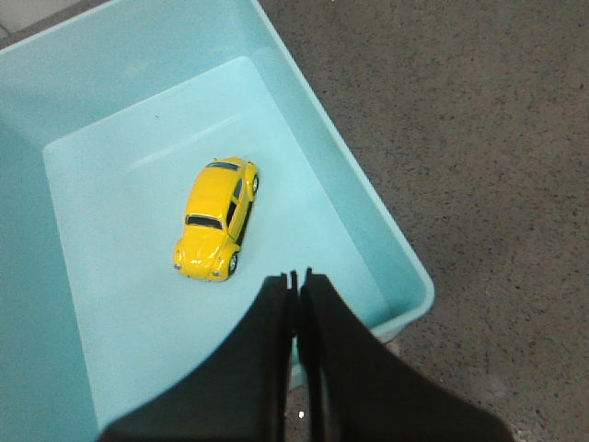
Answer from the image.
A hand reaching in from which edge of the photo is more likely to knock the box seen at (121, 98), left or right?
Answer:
Left
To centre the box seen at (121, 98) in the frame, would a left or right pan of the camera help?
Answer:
Left
